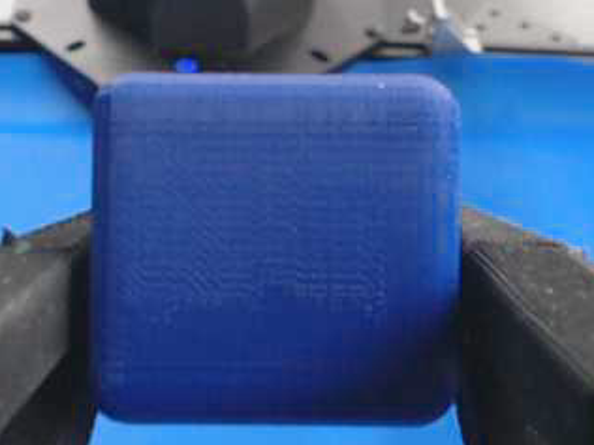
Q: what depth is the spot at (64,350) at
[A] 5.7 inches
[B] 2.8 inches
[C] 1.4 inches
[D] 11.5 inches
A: [A]
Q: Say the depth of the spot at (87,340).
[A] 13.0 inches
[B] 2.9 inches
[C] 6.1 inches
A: [C]
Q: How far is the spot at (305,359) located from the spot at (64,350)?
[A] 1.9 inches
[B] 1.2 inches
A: [B]
